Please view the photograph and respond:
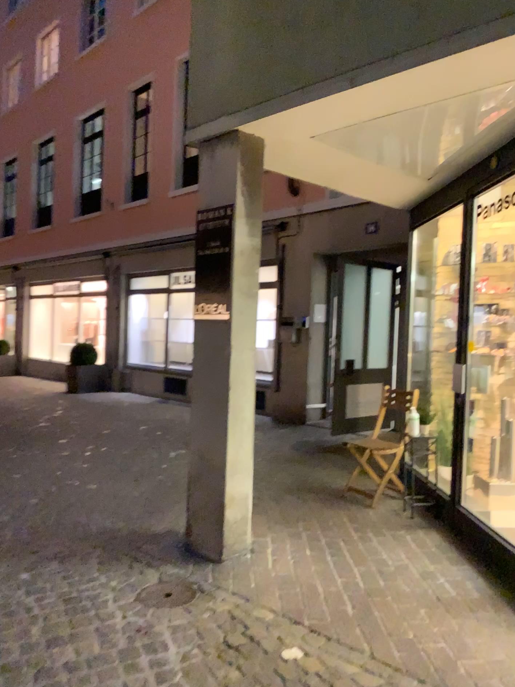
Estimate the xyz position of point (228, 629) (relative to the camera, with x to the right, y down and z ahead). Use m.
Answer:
(-0.12, 1.25, 2.55)

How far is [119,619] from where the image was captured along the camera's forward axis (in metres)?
2.64

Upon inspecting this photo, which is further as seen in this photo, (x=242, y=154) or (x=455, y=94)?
(x=242, y=154)

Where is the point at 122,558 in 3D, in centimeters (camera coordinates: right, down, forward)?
(-78, 124, 334)

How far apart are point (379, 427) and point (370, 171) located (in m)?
2.15

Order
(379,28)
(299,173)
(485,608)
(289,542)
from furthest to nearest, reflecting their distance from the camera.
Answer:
(299,173) → (289,542) → (485,608) → (379,28)

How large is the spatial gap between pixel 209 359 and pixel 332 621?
4.75 ft

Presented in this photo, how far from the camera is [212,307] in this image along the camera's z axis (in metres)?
3.21

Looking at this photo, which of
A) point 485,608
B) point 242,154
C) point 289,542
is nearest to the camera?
point 485,608

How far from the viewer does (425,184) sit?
13.2ft

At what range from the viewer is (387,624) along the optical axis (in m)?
2.63

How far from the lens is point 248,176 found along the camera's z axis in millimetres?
3280

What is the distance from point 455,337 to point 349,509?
1.50m

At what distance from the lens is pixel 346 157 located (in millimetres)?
3504

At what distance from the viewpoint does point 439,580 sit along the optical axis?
3104 mm

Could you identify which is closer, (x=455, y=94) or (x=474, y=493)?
(x=455, y=94)

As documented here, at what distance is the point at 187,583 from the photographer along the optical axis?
3008mm

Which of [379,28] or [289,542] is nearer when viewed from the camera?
[379,28]

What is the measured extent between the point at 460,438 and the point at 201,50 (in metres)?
2.89

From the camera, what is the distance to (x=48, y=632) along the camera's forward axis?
2514 mm

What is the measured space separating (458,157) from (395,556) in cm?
236

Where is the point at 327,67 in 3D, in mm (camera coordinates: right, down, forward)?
(321, -1274, 2672)

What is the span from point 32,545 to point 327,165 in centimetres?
299
